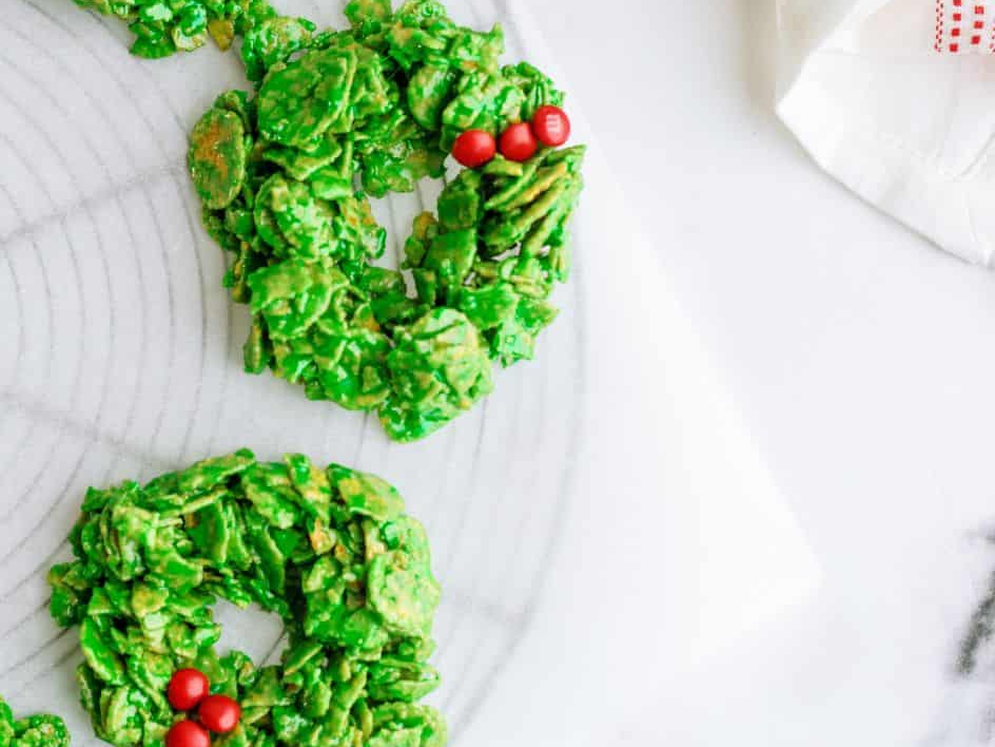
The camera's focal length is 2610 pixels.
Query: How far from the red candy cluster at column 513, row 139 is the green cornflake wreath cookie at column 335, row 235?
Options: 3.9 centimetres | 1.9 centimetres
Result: 3.9 centimetres
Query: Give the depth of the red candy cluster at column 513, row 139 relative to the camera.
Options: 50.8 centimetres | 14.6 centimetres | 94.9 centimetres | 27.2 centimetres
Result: 50.8 centimetres
